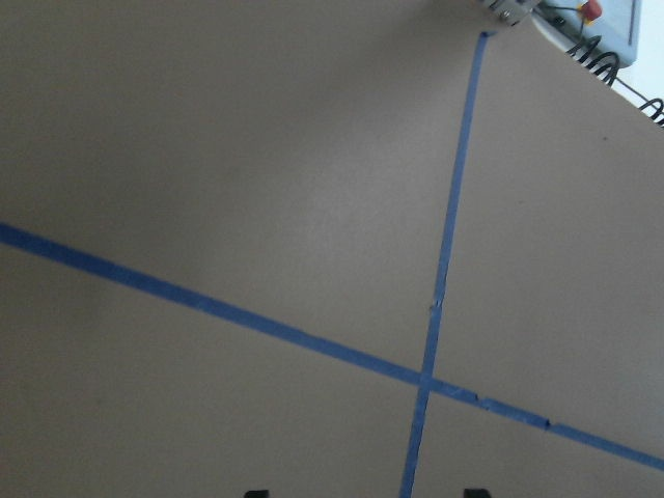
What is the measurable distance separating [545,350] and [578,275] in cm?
9.3

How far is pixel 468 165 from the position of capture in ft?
1.378

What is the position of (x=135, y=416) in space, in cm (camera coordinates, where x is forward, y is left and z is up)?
(25.5, 10.4, -8.7)

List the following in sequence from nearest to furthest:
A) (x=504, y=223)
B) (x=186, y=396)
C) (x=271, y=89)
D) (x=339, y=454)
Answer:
1. (x=186, y=396)
2. (x=339, y=454)
3. (x=271, y=89)
4. (x=504, y=223)

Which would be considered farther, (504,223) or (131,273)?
(504,223)

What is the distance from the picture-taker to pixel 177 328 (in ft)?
0.901

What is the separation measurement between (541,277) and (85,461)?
1.222 feet

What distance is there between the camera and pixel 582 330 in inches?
17.35

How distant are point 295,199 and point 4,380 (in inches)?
7.54

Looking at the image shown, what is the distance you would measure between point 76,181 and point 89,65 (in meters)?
0.073

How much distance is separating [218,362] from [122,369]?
0.051 meters

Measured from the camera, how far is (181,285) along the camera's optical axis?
28.0 cm

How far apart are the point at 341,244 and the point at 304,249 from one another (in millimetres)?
30

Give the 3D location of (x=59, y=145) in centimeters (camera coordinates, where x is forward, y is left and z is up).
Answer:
(26.7, 15.1, 5.9)

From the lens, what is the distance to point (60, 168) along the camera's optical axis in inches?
10.42

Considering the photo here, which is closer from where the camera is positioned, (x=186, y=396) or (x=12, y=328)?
(x=12, y=328)

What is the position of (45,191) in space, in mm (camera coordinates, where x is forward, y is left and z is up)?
(258, 154, 32)

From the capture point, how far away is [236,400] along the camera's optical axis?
0.281 metres

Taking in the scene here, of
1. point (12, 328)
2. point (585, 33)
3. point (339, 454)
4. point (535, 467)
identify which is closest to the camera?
point (12, 328)

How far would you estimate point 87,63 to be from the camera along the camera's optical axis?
284mm

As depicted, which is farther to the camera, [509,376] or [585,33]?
[585,33]

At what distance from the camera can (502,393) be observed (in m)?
0.378

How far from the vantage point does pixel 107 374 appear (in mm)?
253
